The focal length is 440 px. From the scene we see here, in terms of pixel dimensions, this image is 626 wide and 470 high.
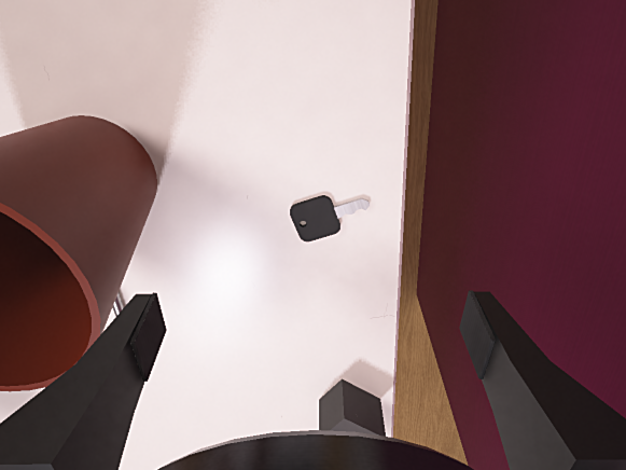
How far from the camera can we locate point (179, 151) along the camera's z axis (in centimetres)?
22.5

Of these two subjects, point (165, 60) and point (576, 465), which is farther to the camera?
point (165, 60)

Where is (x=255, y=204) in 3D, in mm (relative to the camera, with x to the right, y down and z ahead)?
(-31, -17, 240)

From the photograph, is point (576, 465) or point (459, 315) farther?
point (459, 315)

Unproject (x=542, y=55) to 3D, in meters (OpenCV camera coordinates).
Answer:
(0.283, -0.221, 0.534)

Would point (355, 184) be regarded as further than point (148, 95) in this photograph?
Yes

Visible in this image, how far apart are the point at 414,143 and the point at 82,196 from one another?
110.3 centimetres

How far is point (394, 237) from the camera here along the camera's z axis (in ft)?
0.82

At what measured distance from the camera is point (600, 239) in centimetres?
43.8

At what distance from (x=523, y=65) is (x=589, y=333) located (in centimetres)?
35.7

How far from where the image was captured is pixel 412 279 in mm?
1411

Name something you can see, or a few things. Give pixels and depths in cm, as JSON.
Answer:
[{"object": "block", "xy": [350, 410], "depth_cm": 29.5}, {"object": "key", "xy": [322, 216], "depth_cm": 24.0}, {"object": "cup", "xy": [75, 212], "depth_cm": 14.7}]

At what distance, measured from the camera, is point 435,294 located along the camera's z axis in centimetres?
116.4

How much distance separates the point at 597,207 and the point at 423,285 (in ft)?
2.92

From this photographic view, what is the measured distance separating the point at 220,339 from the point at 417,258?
1142 millimetres

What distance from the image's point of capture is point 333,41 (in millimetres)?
197

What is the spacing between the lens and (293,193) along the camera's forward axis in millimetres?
237

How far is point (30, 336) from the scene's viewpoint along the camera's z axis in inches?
7.21
